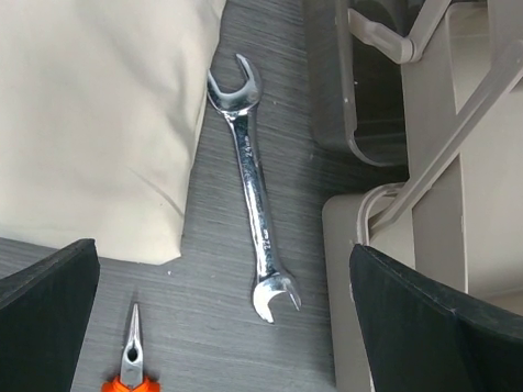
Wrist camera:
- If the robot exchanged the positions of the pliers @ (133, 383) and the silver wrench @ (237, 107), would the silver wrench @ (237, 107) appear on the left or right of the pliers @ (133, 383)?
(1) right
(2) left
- 2
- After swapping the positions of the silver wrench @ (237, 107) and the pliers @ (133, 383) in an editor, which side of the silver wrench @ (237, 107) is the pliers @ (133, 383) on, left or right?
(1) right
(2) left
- 1
